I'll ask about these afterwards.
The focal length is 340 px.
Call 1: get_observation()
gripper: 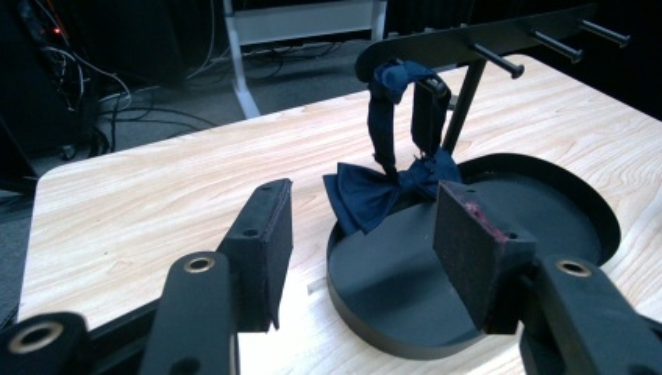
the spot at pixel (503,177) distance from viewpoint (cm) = 39.8
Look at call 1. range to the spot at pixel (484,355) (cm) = 26.4
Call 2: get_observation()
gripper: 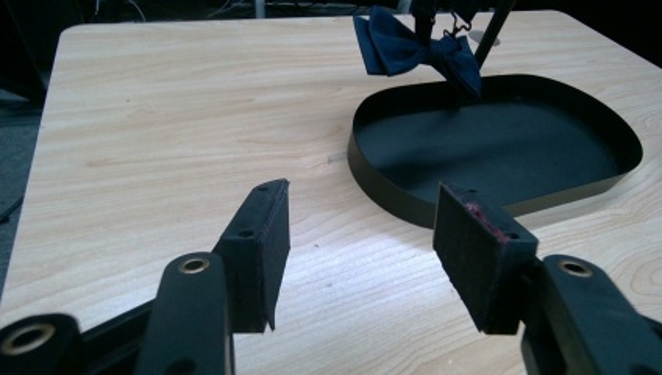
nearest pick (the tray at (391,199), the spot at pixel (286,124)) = tray at (391,199)
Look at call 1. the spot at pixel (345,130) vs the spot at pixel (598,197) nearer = spot at pixel (598,197)
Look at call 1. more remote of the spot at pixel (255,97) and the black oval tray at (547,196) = spot at pixel (255,97)
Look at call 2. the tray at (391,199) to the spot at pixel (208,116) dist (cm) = 18.5
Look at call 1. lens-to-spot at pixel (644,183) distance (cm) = 40.4
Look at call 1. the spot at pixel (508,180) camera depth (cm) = 39.5
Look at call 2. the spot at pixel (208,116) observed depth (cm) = 31.4
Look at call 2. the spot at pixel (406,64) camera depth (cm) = 23.1
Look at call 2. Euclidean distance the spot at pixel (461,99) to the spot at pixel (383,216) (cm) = 18.5
